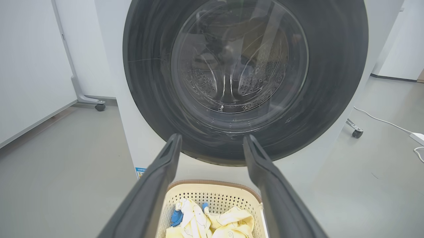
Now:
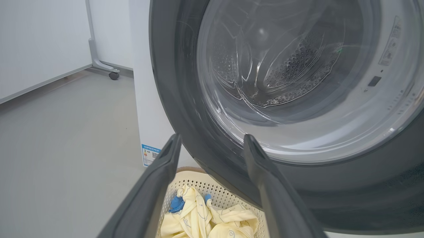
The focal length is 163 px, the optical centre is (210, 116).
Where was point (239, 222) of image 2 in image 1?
[237, 222]
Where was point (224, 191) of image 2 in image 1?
[219, 196]
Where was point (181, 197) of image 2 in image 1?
[179, 210]
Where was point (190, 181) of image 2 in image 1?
[186, 193]
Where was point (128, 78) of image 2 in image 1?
[113, 107]
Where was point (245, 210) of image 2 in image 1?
[241, 210]
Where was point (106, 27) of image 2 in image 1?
[86, 63]
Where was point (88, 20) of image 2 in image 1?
[68, 60]
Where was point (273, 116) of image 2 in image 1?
[246, 120]
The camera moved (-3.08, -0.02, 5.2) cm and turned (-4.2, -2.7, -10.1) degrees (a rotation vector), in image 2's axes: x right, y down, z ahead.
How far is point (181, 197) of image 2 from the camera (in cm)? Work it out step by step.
In image 1: (179, 210)
Lens distortion: small
With the camera's turn undone = (179, 210) rotated by (4.2, 2.7, 10.1) degrees = (174, 188)
Disparity in y = 188 - 197 = -9 px, too small to triangulate
Depth: about 45.0 cm
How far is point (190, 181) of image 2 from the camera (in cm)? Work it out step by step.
In image 1: (186, 193)
Lens distortion: small
With the camera's turn undone = (186, 193) rotated by (4.2, 2.7, 10.1) degrees = (183, 174)
Disparity in x = 183 - 190 = -7 px, too small to triangulate
Depth: about 46.3 cm
